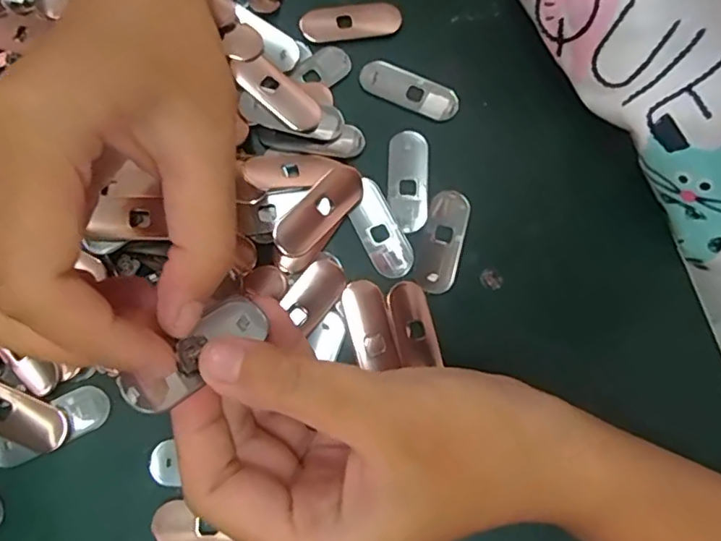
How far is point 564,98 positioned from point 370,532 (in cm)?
22.6

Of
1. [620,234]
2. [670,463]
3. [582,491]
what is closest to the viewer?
[582,491]

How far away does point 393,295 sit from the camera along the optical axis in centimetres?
26.0

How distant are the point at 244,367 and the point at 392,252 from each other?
11.9cm

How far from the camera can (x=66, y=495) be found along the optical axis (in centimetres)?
22.8

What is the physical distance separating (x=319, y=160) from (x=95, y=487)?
17.1cm

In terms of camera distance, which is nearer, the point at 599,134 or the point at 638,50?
the point at 638,50

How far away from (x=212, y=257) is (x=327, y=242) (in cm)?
10.6

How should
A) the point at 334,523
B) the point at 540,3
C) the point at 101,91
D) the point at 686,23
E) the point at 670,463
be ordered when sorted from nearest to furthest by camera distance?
the point at 101,91, the point at 334,523, the point at 670,463, the point at 686,23, the point at 540,3

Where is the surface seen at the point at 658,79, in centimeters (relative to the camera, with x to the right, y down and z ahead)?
(12.3, -7.9, 24.8)

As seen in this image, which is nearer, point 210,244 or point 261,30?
point 210,244

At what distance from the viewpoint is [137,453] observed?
0.231 m

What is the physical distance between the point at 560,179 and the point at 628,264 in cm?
6.2

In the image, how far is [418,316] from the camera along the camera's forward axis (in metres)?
0.257

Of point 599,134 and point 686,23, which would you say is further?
point 599,134

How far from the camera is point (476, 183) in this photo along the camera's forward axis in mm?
319

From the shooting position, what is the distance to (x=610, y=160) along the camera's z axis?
0.956 ft

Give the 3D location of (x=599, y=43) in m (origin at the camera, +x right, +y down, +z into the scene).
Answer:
(0.102, -0.097, 0.255)

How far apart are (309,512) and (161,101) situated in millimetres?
120

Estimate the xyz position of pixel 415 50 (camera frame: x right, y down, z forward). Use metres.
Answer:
(0.027, -0.110, 0.292)

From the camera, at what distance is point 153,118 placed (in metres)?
0.150

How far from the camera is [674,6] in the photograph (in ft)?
0.761

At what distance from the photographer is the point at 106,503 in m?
0.229
